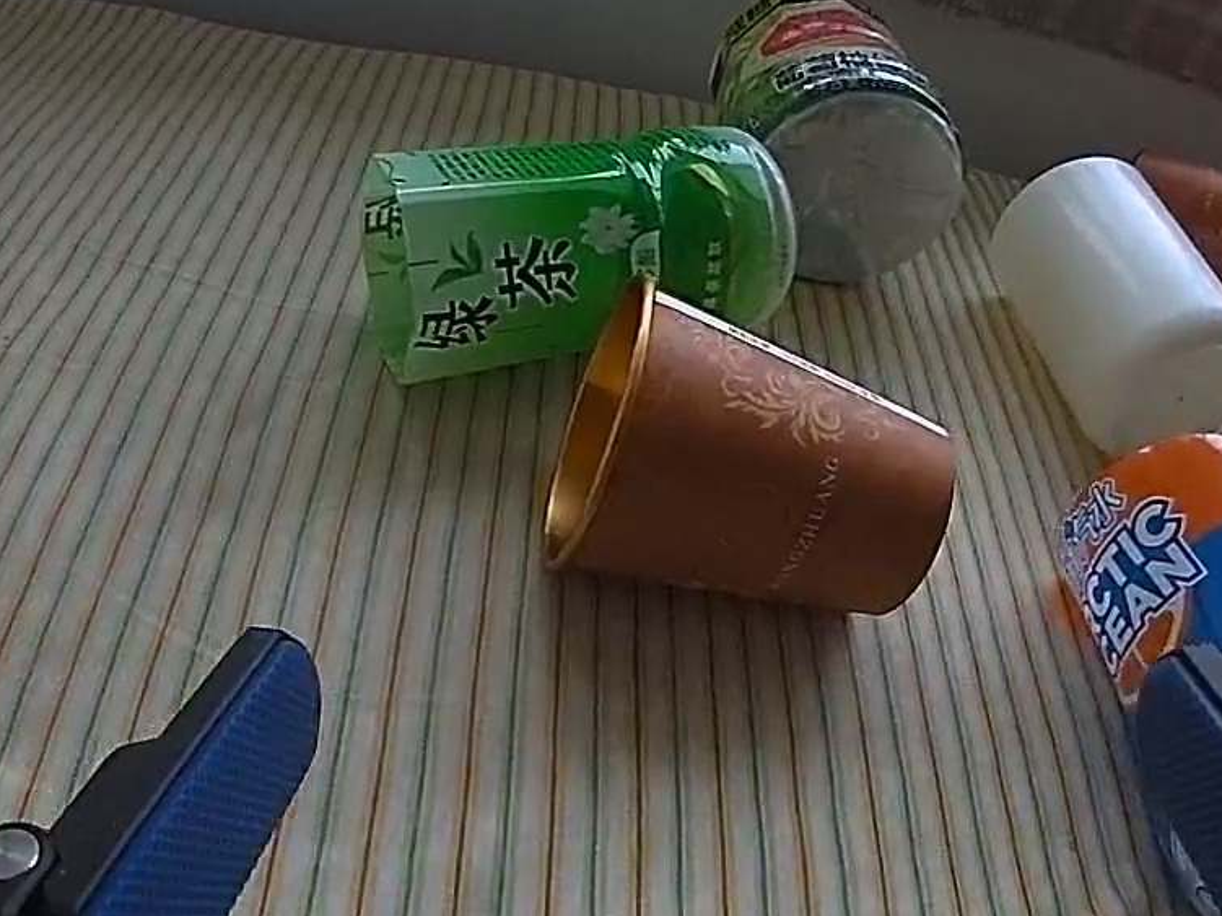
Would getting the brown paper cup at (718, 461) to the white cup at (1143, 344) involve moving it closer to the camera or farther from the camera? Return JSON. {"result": "farther"}
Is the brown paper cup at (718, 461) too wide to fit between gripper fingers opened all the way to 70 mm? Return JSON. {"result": false}
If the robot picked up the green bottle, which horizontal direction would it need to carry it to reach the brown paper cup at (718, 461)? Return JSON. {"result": "right"}
